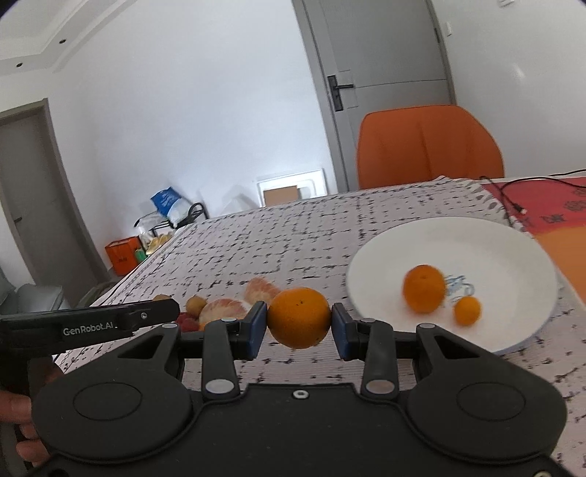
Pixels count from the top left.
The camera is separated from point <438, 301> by 0.208 m.
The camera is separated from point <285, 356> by 0.226 m.
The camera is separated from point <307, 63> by 1.442 m.
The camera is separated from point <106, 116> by 1.737 m.
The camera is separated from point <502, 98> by 0.844 m.
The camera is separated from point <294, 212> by 0.541 m.
